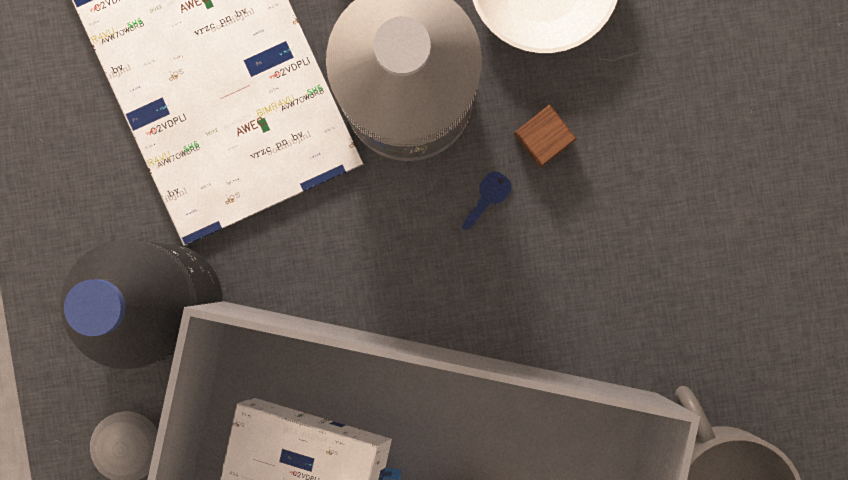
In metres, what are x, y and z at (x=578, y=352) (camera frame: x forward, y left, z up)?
(1.363, -0.105, -0.076)

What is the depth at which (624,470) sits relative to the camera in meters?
1.36

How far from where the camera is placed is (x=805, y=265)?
4.473 ft

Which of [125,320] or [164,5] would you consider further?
[164,5]

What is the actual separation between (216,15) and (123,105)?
8.7 cm

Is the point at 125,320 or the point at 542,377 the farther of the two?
the point at 542,377

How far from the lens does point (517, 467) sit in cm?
135.9

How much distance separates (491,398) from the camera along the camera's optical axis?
1.36m

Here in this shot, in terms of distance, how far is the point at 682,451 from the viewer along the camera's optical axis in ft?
3.78

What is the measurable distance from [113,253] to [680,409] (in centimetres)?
34.2

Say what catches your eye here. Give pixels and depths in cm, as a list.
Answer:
- key [488,196]: 136.1 cm
- bottle [405,74]: 106.3 cm

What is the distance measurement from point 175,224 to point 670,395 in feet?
1.16

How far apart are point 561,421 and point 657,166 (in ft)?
0.61

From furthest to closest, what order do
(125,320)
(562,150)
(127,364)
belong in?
(562,150)
(127,364)
(125,320)

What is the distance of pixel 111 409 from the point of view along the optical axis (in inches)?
53.67

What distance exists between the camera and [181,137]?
135.5 centimetres

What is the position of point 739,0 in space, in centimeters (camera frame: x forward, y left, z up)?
(136.6, -21.4, 16.3)

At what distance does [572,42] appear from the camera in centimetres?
133.3
